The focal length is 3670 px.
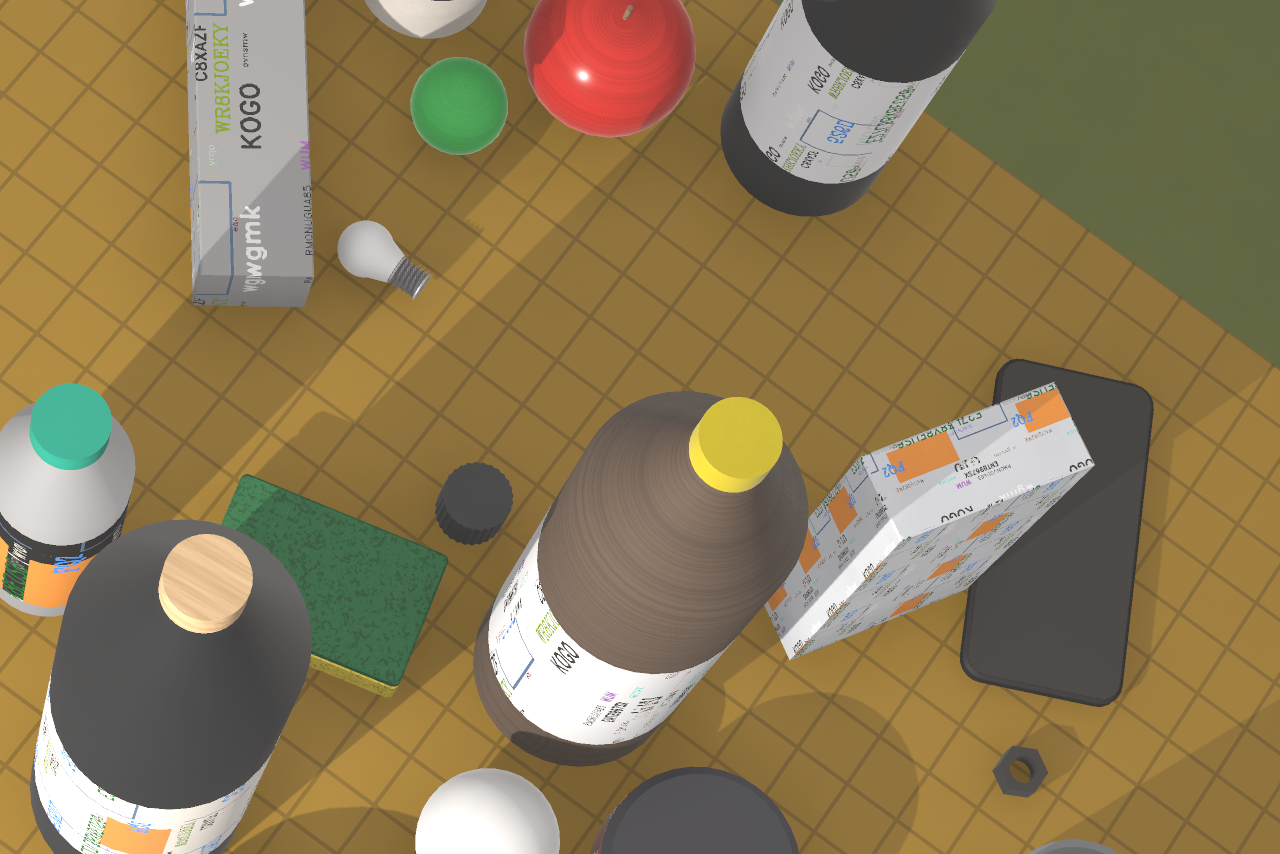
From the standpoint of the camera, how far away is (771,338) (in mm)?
1627

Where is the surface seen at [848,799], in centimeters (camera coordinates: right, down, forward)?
(8.9, 15.9, 156.6)

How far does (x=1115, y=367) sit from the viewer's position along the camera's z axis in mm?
1657

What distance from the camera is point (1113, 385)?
164.4 cm

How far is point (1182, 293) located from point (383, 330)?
1010 millimetres

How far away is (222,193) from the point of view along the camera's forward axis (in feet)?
5.100

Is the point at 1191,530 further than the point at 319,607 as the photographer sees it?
Yes

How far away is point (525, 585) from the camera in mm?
1432

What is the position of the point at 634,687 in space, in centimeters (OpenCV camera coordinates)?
(-0.2, 10.1, 142.2)

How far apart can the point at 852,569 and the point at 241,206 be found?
30.7cm

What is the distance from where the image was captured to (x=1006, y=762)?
1.575 m

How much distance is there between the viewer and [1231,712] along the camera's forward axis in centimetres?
161.5

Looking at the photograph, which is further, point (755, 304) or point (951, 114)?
point (951, 114)

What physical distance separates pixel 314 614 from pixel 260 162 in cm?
19.7

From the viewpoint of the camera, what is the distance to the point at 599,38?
1581 mm

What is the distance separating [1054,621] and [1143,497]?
2.93 inches

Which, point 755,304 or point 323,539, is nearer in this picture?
point 323,539
